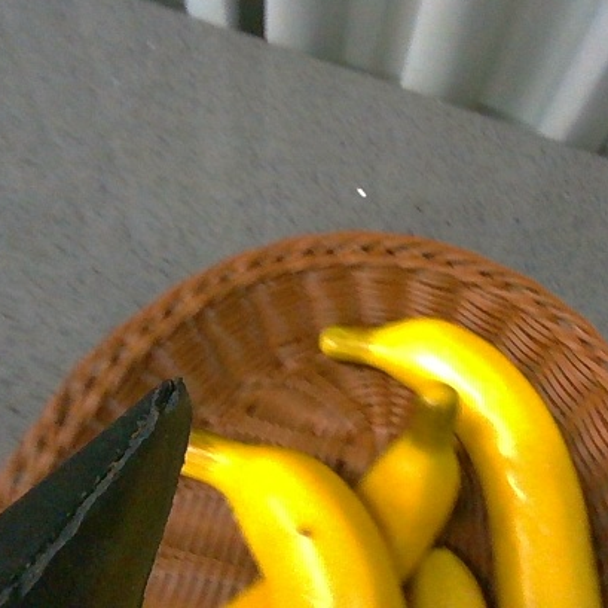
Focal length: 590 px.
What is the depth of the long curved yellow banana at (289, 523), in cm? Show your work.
Real size: about 3.8 cm
Opposite edges: (251, 550), (347, 485)
Size in the image = sqrt((347 - 251)^2 + (550 - 485)^2) = 116 px
Distance from the camera = focal length * real size / size in the image = 590 * 3.8 / 116 = 19.3 cm
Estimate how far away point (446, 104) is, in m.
0.44
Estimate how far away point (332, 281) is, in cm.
27.7
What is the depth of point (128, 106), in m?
0.40
